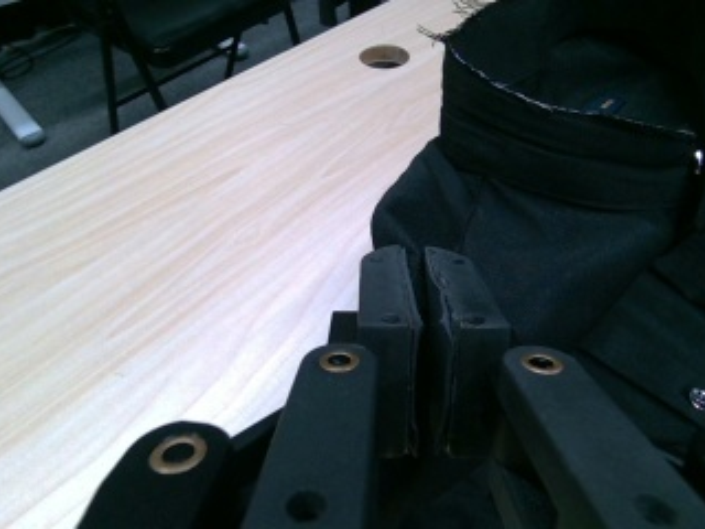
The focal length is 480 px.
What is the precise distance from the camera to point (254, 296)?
28.8 cm

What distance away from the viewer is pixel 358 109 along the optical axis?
0.414 meters

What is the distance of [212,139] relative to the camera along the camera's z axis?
15.52 inches

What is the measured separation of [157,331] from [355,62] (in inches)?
12.80

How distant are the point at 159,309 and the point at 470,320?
24.5 centimetres

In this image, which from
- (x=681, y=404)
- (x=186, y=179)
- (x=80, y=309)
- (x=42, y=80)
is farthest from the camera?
(x=42, y=80)

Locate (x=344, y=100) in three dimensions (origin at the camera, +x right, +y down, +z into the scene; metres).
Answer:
(-0.007, -0.146, 0.426)

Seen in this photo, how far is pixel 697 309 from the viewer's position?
25.9 cm

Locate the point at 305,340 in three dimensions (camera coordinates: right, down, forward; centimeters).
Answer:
(-2.6, 4.2, 26.6)

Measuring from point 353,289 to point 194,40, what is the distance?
0.958 meters

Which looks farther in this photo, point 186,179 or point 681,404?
point 186,179

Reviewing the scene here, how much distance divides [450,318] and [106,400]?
0.228 metres

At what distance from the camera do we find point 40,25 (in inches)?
74.93

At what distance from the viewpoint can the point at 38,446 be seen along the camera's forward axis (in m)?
0.236

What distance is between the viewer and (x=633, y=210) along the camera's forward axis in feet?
0.588

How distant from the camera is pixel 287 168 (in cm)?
36.6
